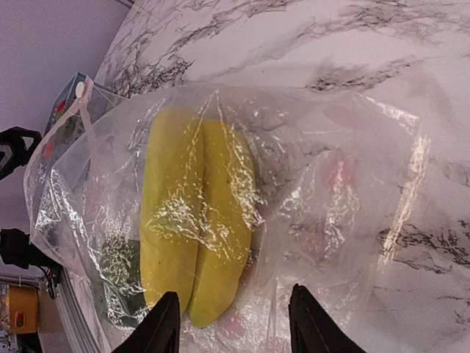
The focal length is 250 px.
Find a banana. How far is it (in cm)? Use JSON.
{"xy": [228, 213], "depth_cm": 14.5}
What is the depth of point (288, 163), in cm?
16.1
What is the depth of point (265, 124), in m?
0.180
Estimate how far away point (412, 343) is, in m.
0.084
